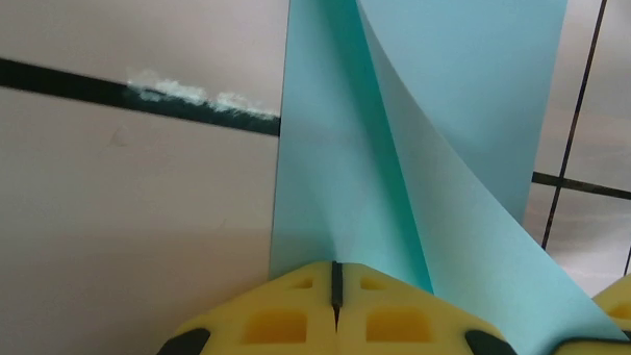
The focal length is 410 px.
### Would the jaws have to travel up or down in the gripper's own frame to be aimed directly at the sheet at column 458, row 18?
You'd move up.

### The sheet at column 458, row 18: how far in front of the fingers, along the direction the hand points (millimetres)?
39mm.

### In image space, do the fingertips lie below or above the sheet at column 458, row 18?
In the image, the fingertips are below the sheet at column 458, row 18.

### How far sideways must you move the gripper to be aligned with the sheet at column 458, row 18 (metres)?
Looks like 0.031m right.

